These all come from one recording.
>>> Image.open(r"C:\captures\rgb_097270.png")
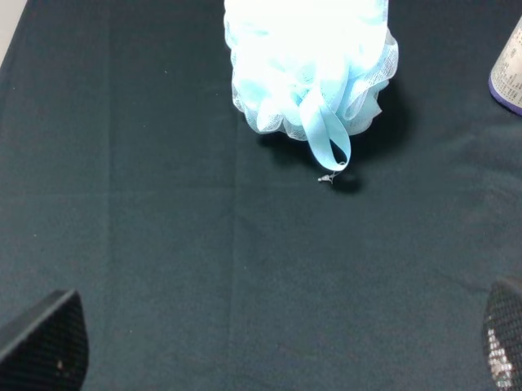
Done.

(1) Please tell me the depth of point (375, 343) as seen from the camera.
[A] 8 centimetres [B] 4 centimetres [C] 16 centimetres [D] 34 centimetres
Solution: D
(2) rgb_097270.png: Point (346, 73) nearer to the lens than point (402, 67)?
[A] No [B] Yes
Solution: B
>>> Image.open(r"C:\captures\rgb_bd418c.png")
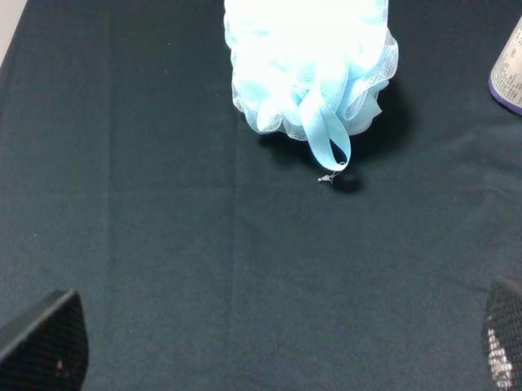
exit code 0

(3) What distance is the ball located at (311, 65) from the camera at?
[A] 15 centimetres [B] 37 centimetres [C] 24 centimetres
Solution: B
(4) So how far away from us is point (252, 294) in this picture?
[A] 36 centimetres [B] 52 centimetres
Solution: A
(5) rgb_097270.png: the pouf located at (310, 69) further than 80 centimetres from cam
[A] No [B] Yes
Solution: A
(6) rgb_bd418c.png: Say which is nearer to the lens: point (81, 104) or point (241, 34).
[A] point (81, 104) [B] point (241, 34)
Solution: B
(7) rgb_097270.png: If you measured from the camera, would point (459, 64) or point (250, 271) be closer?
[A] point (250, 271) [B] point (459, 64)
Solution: A
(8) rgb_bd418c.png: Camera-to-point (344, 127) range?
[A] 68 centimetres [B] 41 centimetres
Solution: B
